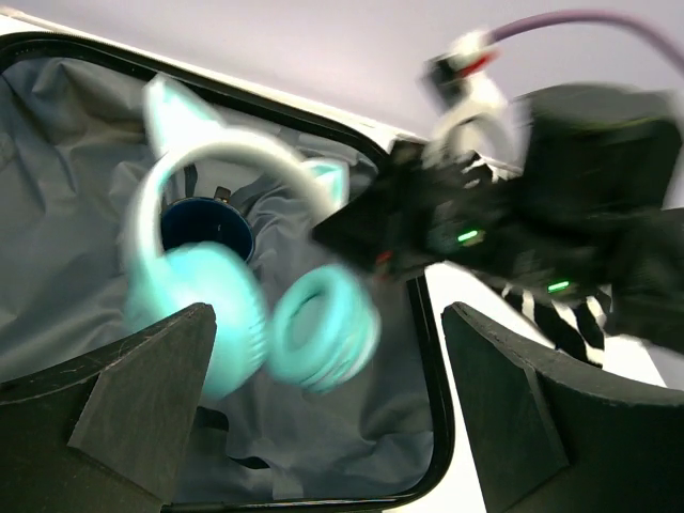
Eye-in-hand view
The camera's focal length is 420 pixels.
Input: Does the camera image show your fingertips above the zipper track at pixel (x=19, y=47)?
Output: No.
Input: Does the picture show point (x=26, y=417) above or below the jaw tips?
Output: Below.
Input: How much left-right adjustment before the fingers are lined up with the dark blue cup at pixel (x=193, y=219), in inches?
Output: Left: 5.5 inches.
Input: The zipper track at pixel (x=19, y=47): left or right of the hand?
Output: Left.
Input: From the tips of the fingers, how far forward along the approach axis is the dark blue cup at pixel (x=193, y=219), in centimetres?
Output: About 20.7 centimetres.
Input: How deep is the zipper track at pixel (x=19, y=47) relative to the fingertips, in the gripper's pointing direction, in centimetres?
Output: About 30.7 centimetres.
